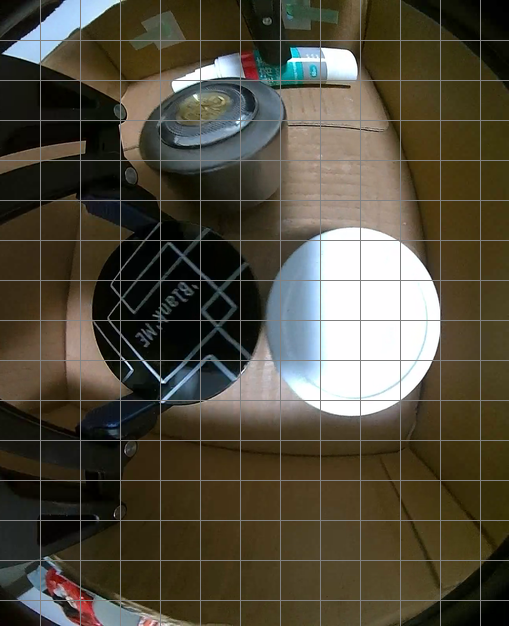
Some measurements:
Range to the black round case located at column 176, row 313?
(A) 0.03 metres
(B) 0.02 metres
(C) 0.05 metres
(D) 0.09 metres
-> (D) 0.09 metres
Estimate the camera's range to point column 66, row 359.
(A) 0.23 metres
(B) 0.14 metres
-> (B) 0.14 metres
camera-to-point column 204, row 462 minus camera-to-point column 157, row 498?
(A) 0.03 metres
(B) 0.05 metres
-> (A) 0.03 metres
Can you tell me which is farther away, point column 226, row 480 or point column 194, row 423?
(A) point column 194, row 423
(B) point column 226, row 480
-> (A) point column 194, row 423
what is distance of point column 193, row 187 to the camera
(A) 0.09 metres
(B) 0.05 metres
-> (A) 0.09 metres
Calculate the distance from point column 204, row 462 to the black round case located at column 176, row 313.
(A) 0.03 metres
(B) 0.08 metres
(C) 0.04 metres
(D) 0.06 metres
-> (B) 0.08 metres
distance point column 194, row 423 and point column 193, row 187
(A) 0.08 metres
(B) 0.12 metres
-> (B) 0.12 metres
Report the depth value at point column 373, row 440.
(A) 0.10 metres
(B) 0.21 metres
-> (A) 0.10 metres
